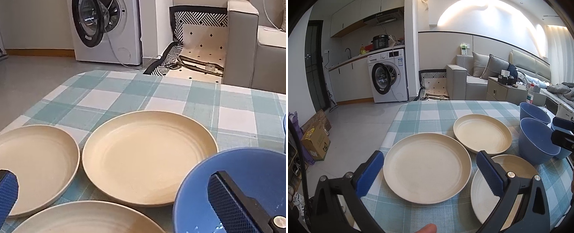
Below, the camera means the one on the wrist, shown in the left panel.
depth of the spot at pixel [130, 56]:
179.3 cm.
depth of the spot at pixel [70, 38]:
201.6 cm.
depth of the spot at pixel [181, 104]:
48.3 cm.
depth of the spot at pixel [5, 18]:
213.6 cm.
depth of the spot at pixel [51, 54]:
220.5 cm.
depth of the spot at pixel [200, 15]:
193.0 cm.
